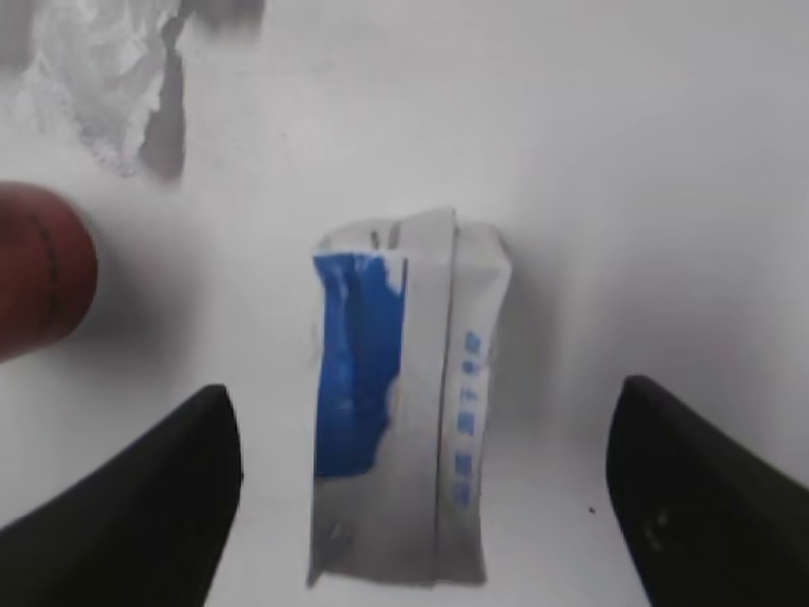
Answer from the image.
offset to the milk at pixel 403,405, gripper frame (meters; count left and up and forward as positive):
[0.004, 0.004, 0.005]
